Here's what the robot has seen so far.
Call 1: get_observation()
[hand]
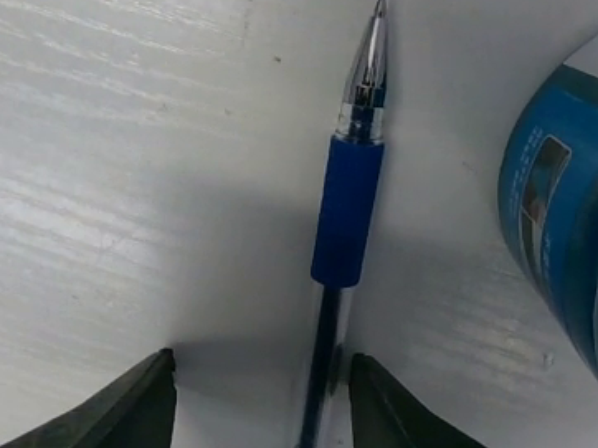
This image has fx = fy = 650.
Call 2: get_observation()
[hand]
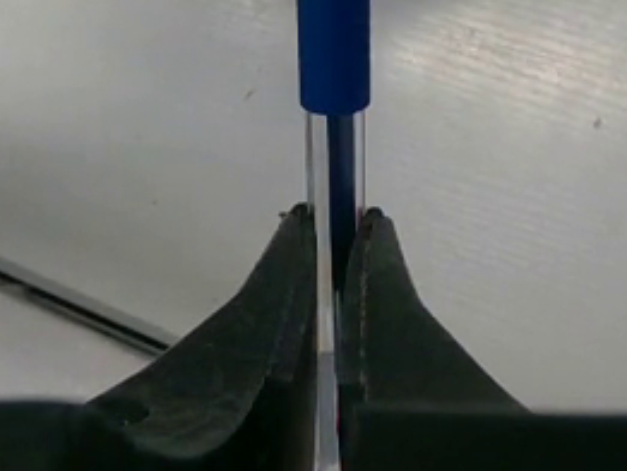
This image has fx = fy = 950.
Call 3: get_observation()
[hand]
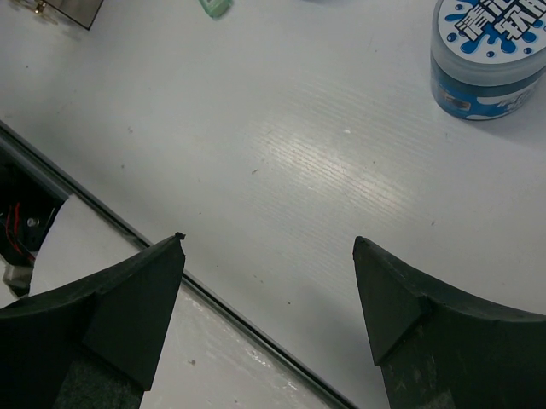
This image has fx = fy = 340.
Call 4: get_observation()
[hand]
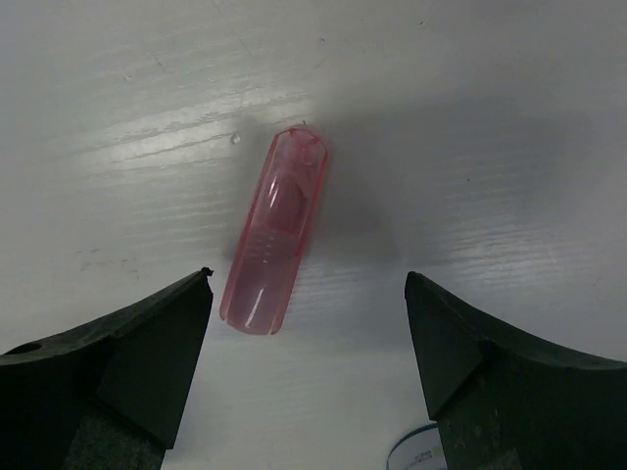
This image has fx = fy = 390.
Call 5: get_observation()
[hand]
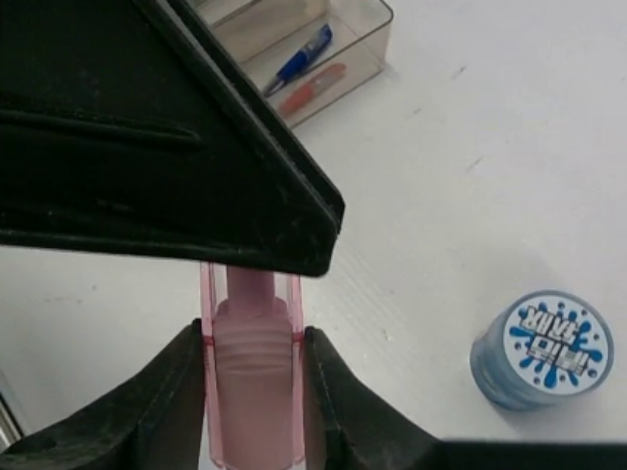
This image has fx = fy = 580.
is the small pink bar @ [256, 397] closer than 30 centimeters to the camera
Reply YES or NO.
YES
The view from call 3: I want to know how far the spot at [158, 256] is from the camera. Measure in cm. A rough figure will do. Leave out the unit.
12
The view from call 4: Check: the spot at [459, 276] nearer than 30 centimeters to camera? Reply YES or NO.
YES
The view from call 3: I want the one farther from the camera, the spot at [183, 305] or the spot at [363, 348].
spot at [183, 305]
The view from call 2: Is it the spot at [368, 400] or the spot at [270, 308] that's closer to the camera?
spot at [368, 400]
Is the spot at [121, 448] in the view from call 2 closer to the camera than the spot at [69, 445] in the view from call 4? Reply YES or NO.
YES
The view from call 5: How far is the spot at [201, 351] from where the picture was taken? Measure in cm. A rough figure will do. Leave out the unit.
13
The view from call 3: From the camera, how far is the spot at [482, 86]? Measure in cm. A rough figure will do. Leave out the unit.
18
